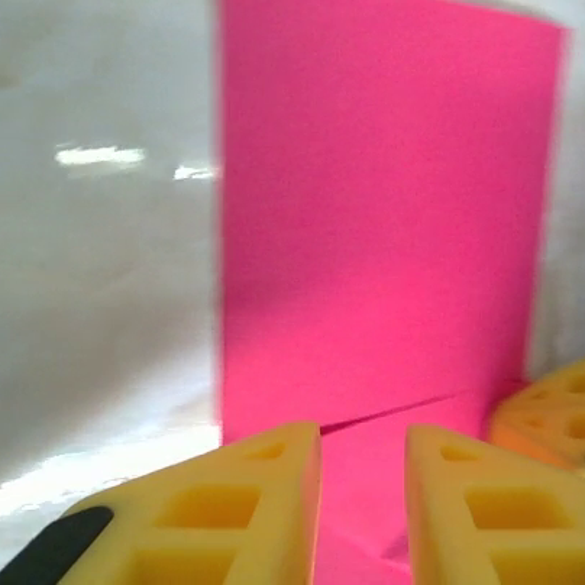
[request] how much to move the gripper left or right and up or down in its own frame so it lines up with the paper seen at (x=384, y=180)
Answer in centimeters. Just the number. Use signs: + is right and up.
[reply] (0.4, 2.9)
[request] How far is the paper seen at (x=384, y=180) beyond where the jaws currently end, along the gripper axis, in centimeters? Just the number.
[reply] 5.1
